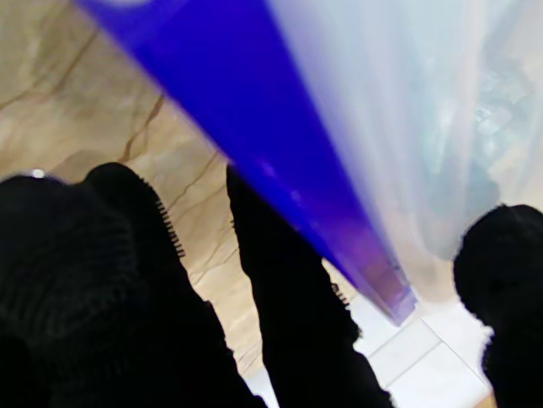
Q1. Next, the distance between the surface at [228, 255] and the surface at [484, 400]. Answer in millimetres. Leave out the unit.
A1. 270

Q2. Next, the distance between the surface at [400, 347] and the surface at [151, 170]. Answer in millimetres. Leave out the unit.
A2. 314

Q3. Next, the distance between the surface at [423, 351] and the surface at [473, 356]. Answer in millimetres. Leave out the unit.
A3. 38

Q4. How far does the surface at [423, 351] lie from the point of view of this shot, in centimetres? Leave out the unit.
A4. 38.5

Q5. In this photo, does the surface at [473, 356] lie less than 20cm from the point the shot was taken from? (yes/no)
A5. No

